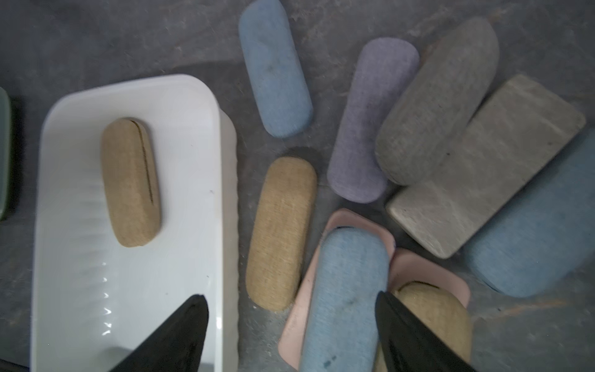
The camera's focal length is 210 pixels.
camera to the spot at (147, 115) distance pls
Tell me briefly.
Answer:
From where the picture was taken, the spot at (147, 115) is about 29.6 centimeters away.
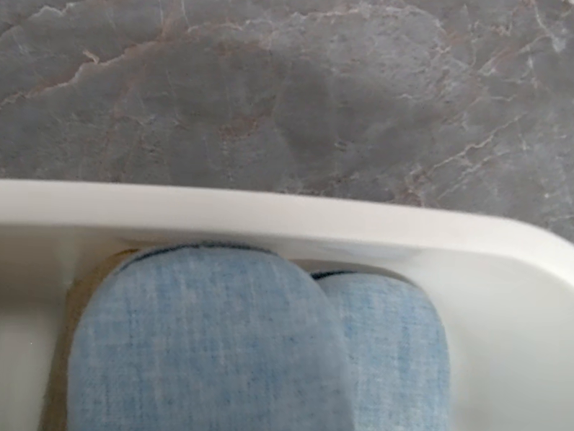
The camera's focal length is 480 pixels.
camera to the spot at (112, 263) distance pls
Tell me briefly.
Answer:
From where the picture was taken, the spot at (112, 263) is about 10.3 centimeters away.
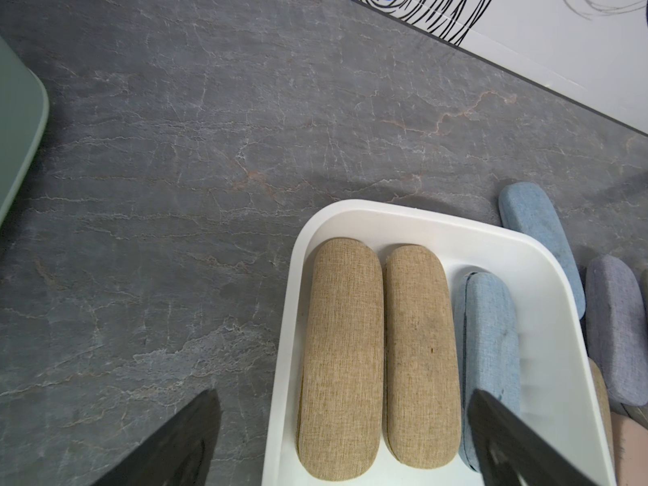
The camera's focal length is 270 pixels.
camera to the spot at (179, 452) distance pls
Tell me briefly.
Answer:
From where the picture was taken, the spot at (179, 452) is about 7.5 centimeters away.
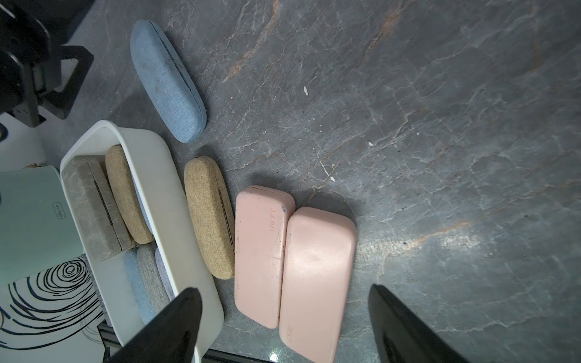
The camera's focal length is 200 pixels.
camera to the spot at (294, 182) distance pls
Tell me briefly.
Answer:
From where the picture was taken, the spot at (294, 182) is about 23.6 centimeters away.
